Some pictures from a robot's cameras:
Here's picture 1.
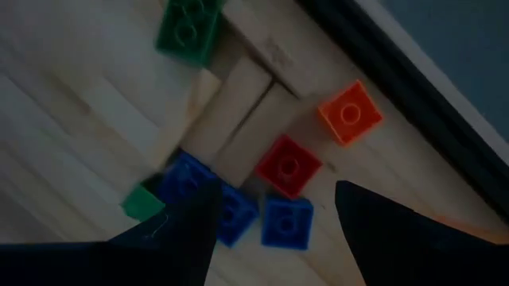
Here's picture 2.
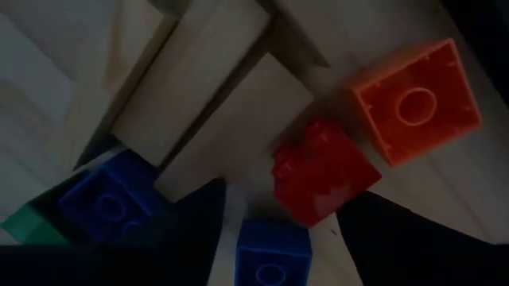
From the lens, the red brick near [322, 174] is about 87 mm away.
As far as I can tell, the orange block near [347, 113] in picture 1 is 168 mm from the camera.
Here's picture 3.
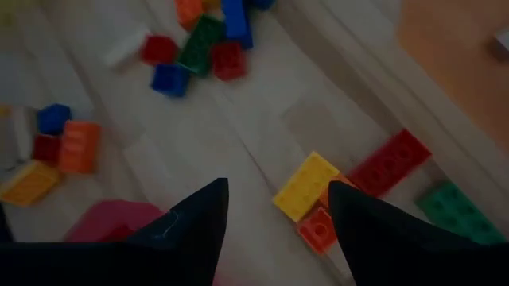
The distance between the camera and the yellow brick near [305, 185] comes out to 245 mm.
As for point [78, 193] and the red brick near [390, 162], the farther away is point [78, 193].
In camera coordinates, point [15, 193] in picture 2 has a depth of 138 mm.
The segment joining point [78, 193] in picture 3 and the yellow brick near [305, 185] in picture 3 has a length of 290 mm.
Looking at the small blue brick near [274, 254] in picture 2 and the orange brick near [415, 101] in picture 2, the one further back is the small blue brick.
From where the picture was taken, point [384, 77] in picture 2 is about 81 mm away.
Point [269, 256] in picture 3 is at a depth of 265 mm.
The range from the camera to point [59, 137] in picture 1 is 187 mm.
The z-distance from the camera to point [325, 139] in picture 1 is 190 mm.
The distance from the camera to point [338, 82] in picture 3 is 269 mm.
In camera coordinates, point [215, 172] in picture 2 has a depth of 108 mm.
